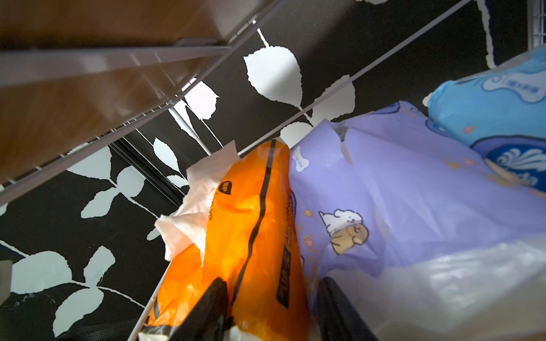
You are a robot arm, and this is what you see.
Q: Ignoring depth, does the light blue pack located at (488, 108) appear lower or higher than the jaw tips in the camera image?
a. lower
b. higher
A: b. higher
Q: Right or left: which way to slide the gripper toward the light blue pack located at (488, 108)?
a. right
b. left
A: a. right
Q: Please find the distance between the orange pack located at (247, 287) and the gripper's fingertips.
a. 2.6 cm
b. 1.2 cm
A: a. 2.6 cm
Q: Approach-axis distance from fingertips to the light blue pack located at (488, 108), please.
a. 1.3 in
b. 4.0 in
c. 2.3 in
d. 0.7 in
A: a. 1.3 in
